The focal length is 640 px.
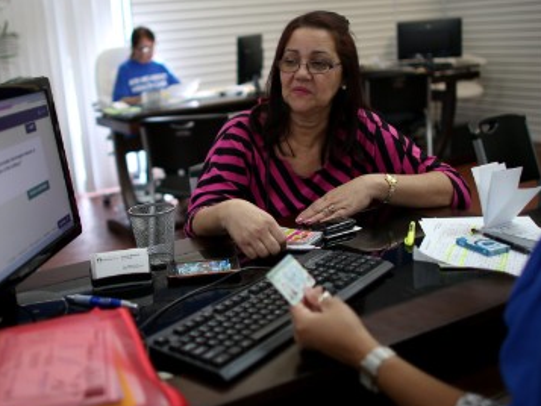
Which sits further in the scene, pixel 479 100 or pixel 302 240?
pixel 479 100

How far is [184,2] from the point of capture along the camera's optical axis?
6.05 metres

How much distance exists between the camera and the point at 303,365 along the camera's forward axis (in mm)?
922

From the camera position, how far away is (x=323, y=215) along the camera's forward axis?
1.61m

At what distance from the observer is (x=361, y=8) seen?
281 inches

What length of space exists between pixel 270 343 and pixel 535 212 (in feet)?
3.21

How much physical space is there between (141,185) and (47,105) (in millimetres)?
4605

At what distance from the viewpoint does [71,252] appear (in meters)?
4.24

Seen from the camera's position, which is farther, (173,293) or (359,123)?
(359,123)

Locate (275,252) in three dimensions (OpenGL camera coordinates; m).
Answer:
(0.01, -0.10, -1.38)

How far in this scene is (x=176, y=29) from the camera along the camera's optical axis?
6.07 m

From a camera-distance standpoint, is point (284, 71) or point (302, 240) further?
point (284, 71)

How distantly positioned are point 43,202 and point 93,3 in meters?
5.06

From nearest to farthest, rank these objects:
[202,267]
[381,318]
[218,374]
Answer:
1. [218,374]
2. [381,318]
3. [202,267]

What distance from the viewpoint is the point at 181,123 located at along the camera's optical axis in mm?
4003

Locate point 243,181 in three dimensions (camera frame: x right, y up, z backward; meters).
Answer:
(-0.08, 0.06, -1.84)

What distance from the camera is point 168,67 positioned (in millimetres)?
6055

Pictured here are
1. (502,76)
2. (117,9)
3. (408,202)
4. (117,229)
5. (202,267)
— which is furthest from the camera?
(502,76)

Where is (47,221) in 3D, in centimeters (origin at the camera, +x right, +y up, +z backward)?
(-42, -4, -117)

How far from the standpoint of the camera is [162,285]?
1260 millimetres

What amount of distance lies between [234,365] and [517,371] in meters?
0.36

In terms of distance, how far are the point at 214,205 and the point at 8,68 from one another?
459 cm

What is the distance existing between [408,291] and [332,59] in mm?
852
